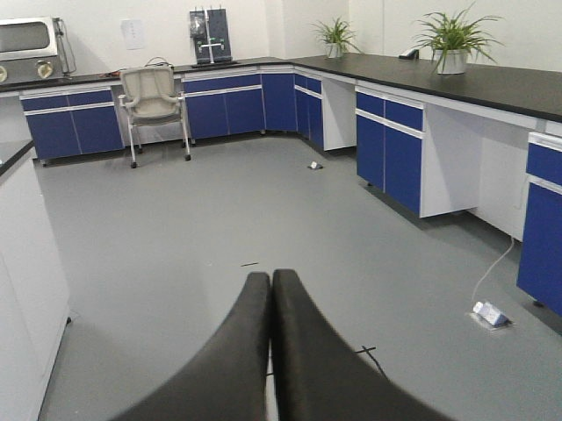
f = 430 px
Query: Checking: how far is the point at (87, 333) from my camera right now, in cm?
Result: About 170.5 centimeters.
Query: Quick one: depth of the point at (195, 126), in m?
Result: Roughly 4.075 meters.
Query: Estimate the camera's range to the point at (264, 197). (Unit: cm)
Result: Looks like 284.2 centimeters.
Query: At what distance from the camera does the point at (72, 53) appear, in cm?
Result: 393.3 centimeters.
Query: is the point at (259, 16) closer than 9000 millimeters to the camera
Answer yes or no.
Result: yes
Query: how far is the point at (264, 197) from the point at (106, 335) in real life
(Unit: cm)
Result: Somewhere around 140.0 centimeters.
